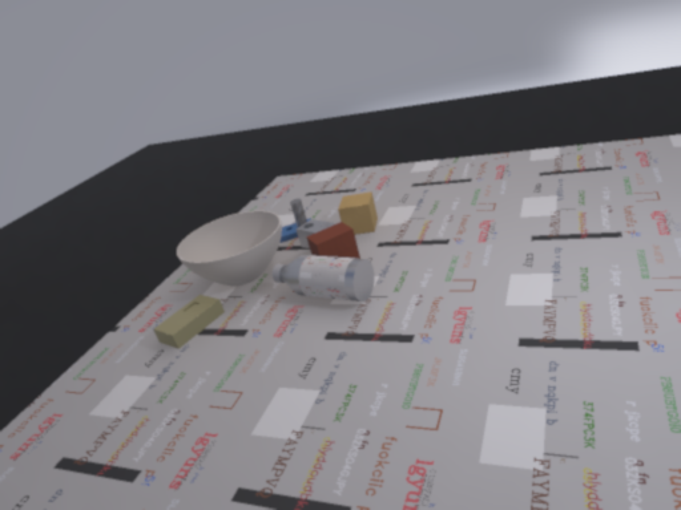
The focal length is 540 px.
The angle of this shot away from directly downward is 63°.
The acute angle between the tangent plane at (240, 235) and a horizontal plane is 57°.
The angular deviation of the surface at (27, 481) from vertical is 90°.
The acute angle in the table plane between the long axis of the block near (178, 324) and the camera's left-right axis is 54°.
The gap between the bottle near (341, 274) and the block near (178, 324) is 89 mm.
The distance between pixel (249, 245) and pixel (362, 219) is 214 mm.
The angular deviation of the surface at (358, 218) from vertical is 0°.
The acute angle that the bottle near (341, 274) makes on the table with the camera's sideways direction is 29°.
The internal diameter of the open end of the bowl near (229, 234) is 177 mm.
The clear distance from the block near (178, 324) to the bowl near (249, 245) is 29 mm.
